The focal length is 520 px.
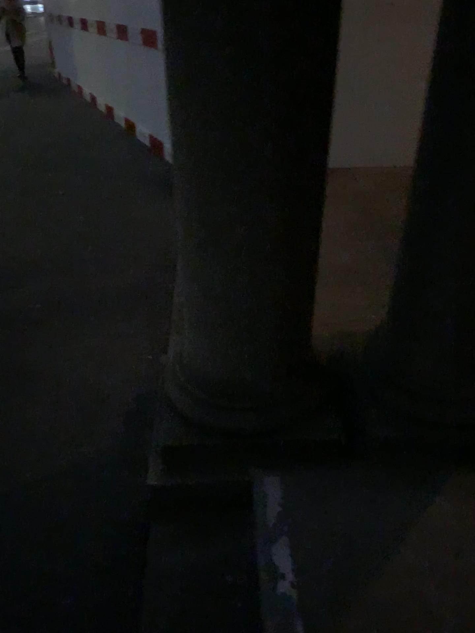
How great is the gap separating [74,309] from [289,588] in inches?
76.9

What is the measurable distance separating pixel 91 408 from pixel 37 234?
1.99 meters

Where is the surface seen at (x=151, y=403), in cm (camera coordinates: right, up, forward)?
(-35, -38, 215)

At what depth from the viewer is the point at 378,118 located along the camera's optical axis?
12.8ft

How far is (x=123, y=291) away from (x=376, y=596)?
211 centimetres

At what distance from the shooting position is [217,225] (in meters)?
1.33

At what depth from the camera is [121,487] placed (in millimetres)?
1795

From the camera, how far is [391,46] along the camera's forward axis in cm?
365

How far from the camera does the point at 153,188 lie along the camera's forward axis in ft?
15.0

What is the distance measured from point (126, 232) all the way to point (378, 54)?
2159 mm

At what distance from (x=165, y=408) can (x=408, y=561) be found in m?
0.83

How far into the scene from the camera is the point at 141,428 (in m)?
2.04

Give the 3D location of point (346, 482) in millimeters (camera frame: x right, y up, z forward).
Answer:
(336, -527, 1601)

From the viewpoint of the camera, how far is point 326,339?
2.06 meters

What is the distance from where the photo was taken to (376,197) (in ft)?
11.5

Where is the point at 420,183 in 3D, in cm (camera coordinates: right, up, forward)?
(49, 34, 141)

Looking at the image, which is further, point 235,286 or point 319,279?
point 319,279

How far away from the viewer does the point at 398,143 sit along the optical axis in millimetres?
3984

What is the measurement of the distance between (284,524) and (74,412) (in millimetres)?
1045
